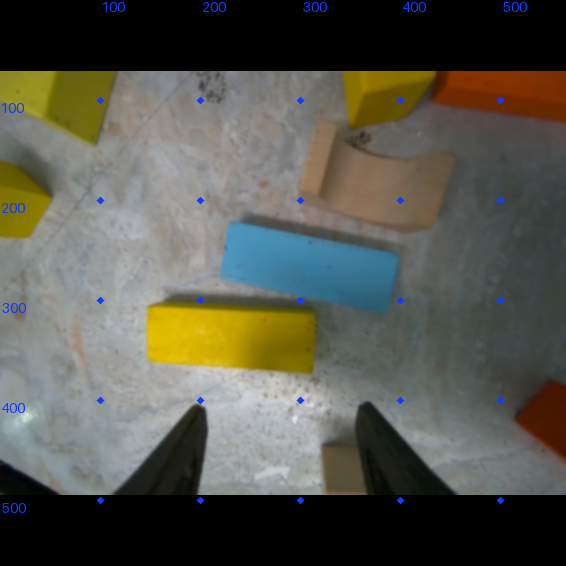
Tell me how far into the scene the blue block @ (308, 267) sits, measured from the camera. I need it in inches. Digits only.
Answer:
4.7
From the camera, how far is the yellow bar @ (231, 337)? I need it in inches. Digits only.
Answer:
5.0
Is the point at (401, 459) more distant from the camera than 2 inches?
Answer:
yes
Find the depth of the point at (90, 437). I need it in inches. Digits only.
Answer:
5.8
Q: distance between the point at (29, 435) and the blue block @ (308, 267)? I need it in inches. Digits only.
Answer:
8.1
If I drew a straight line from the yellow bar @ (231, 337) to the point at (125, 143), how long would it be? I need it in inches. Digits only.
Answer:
4.7
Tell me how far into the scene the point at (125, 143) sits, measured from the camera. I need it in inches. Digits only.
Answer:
5.1
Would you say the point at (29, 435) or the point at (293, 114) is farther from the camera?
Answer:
point at (29, 435)
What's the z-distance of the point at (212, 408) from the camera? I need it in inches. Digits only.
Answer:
5.7
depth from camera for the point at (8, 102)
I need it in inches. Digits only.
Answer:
4.2
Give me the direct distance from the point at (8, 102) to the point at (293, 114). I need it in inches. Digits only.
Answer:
5.4
